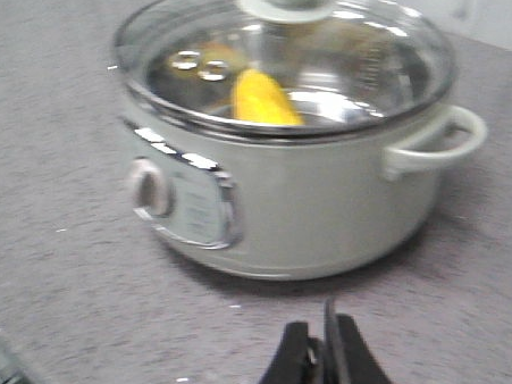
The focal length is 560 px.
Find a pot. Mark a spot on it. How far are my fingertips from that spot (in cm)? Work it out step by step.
Where the fingertips would meet: pixel (325, 363), depth ≈ 11.7 cm
Pot: pixel (292, 194), depth ≈ 33.8 cm
Forward = object depth − fingertip depth = 33.8 − 11.7 = 22.1 cm
Right of the fingertips ≈ -1.4 cm
Down from the fingertips ≈ -4.1 cm
Distance = √(forward² + right² + down²) = √(22.1² + (-1.4)² + (-4.1)²) = 22.5 cm
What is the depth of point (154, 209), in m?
0.370
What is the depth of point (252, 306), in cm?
40.0
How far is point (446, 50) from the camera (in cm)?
40.6
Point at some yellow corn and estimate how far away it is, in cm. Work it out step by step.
Pixel: (262, 97)
Edges: (233, 92), (291, 102)
Apparent size = √((291 − 233)² + (102 − 92)²) = 59 px
Actual size ≈ 5.0 cm
Distance from the camera = focal length × actual size ÷ apparent size = 560 × 5.0 ÷ 59 = 47.5 cm
